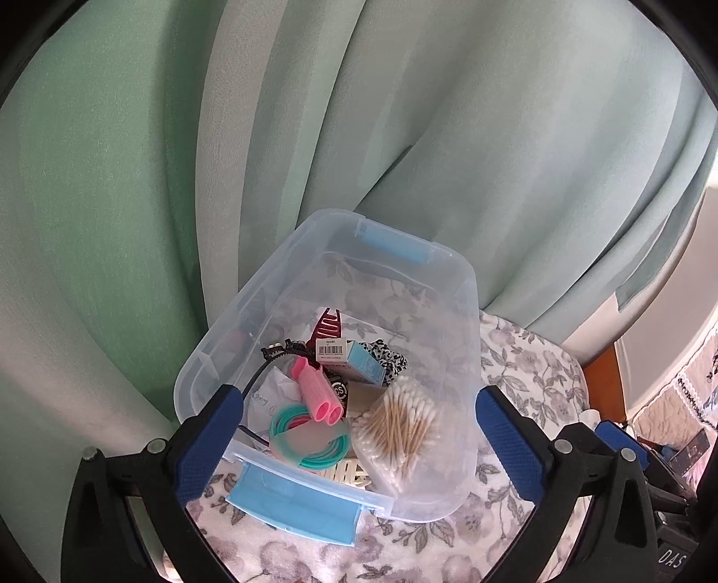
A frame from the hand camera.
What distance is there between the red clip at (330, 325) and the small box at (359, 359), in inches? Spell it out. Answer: two inches
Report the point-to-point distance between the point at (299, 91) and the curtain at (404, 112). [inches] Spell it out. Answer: six inches
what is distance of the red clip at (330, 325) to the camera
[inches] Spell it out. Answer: twelve inches
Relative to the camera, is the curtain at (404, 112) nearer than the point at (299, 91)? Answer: no
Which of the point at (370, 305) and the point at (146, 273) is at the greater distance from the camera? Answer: the point at (370, 305)
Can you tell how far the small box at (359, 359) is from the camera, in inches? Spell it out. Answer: eleven inches
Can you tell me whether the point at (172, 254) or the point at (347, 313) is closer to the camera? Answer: the point at (172, 254)
